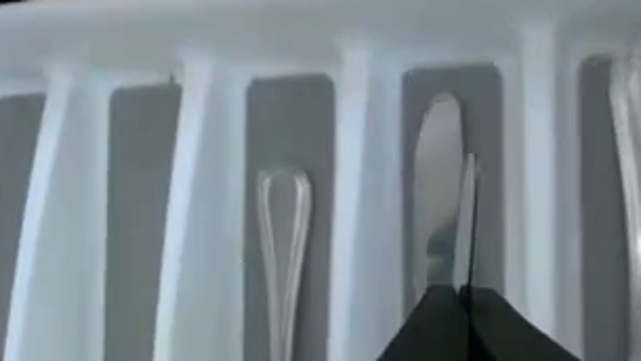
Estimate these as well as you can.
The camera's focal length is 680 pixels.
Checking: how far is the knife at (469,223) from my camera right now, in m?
0.221 metres
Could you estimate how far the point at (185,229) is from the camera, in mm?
236 millimetres
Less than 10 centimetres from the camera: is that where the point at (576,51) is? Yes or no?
no
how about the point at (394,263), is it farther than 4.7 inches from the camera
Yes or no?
yes
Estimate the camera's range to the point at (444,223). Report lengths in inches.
8.9 inches
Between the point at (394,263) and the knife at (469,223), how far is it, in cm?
2.9 centimetres
